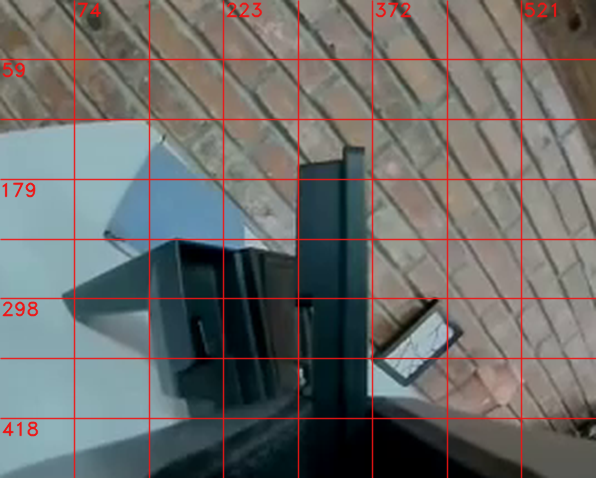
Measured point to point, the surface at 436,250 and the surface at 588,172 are 32.5 cm apart.
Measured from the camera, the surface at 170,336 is 13.6 cm away.
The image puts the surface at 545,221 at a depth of 49.9 cm.
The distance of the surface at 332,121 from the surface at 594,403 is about 104.7 cm.
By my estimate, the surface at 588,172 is 46.6 cm from the camera.
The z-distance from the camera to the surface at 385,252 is 51.5 cm.
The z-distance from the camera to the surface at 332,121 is 44.5 cm.
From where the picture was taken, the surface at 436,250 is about 51.5 cm away.
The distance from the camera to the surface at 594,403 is 69.1 cm.
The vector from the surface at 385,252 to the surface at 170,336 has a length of 42.5 cm.
